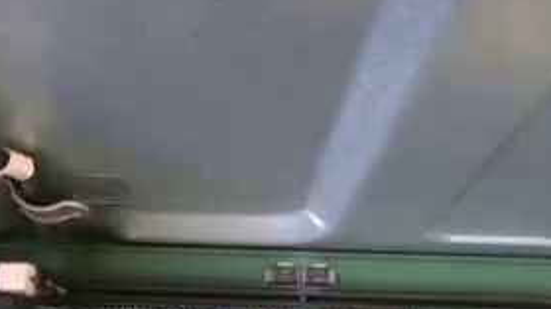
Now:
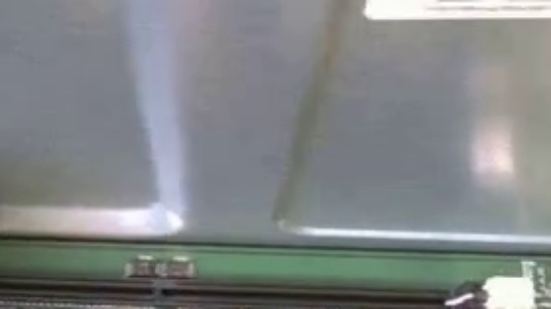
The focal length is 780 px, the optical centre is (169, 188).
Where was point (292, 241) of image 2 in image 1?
[436, 247]
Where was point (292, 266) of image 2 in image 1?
[433, 273]
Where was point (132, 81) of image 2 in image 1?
[349, 91]
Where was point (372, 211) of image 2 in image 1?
[529, 218]
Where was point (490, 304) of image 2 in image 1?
out of view
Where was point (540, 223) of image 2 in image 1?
out of view
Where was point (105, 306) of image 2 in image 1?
out of view
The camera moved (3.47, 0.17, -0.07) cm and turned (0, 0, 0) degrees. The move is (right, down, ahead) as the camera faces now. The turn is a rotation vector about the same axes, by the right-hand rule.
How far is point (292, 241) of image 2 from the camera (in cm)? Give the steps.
In image 1: (436, 247)
Lens distortion: small
With the camera's turn undone = (436, 247) rotated by (0, 0, 0) degrees = (436, 247)
Disparity in x = 436 - 292 = 144 px
Pixels from centre = 436 - 169 = 267 px
Depth = (focal length * move right - pixels from centre * move ahead) / disparity = (780 * 3.47 - 267 * (-0.07)) / 144 = (2706.6 - (-18.69)) / 144 = 2725.29 / 144 = 18.9 cm
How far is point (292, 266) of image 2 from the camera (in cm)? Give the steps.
In image 1: (433, 273)
Lens distortion: small
With the camera's turn undone = (433, 273) rotated by (0, 0, 0) degrees = (433, 273)
Disparity in x = 433 - 292 = 141 px
Pixels from centre = 433 - 169 = 264 px
Depth = (focal length * move right - pixels from centre * move ahead) / disparity = (780 * 3.47 - 264 * (-0.07)) / 141 = (2706.6 - (-18.48)) / 141 = 2725.08 / 141 = 19.3 cm
